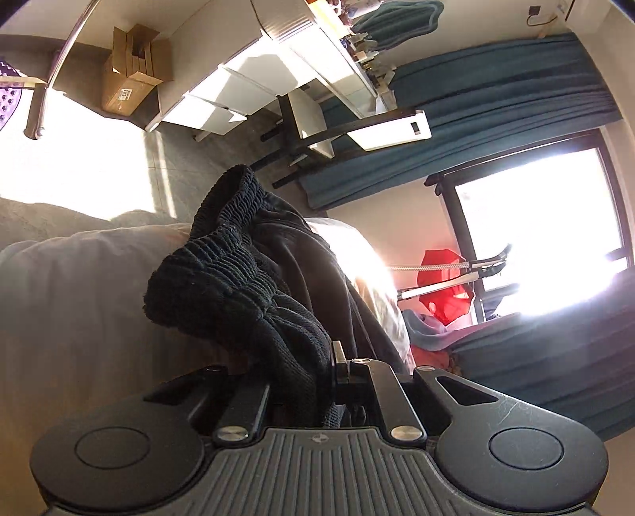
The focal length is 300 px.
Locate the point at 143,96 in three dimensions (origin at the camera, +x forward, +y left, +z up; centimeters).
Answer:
(81.2, 67.3, 67.9)

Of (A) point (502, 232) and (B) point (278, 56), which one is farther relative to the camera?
(A) point (502, 232)

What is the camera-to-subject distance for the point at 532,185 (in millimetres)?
1578

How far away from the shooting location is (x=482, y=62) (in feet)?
4.43

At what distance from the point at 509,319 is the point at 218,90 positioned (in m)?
1.87

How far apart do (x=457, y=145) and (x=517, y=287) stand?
1046 mm

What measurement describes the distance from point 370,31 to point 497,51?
948 millimetres

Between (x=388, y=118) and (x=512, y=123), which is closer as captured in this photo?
(x=388, y=118)

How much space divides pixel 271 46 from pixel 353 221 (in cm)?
135.3

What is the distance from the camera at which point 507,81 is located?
133.0 cm

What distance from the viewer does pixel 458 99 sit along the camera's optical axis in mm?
1497

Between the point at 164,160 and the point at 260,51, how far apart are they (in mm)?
596

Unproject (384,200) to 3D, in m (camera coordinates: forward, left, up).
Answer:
(1.859, -0.416, 0.494)

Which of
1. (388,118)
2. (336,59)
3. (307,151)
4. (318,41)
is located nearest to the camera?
(318,41)

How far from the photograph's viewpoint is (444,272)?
152.8 cm

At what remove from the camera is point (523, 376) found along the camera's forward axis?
160.8 centimetres

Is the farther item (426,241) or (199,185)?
(426,241)

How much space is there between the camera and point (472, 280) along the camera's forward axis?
4.131 ft

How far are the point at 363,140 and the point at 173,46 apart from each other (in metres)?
0.98

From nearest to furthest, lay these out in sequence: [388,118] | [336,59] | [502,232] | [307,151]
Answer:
[336,59] < [388,118] < [307,151] < [502,232]

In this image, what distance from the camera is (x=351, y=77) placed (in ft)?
3.41

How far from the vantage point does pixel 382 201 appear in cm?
186.7

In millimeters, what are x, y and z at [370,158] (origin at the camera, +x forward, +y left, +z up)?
(1761, -312, 752)
